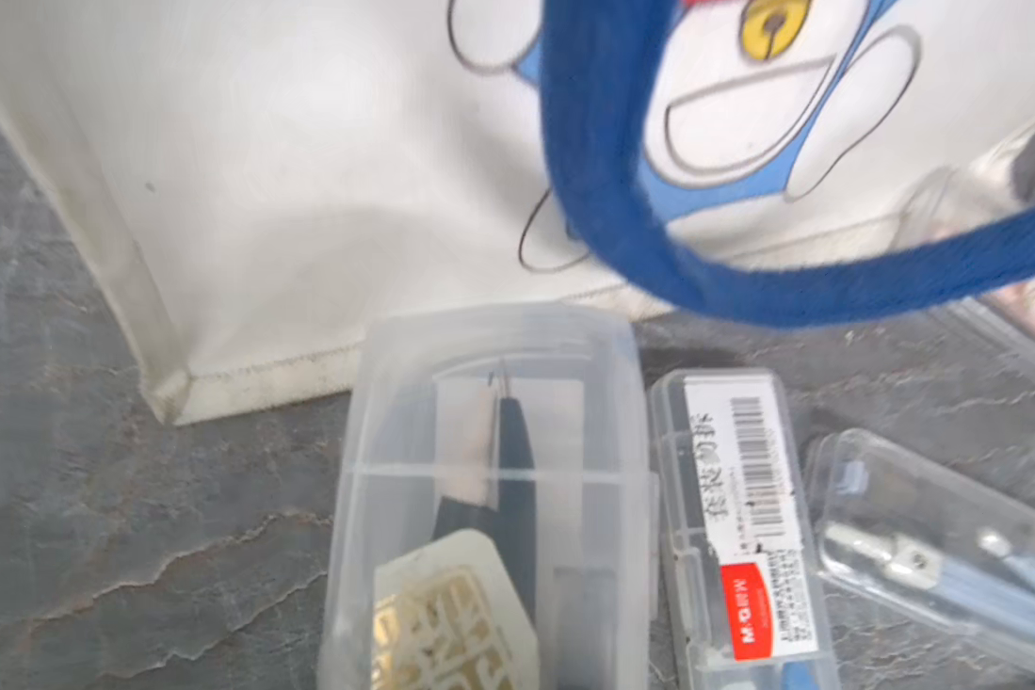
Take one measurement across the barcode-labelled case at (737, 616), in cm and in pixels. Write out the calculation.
Real size ≈ 4.3 cm
Endpoints: (673, 628), (821, 601)
Apparent size = √((821 - 673)² + (628 - 601)²) = 150 px
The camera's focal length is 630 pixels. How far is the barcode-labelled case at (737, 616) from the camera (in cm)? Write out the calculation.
Distance from the camera = focal length · real size / apparent size = 630 · 4.3 / 150 = 18.1 cm
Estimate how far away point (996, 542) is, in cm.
20.8
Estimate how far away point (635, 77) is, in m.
0.075
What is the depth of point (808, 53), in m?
0.150
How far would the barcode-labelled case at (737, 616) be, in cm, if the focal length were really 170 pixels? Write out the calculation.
Distance from the camera = focal length · real size / apparent size = 170 · 4.3 / 150 = 4.9 cm
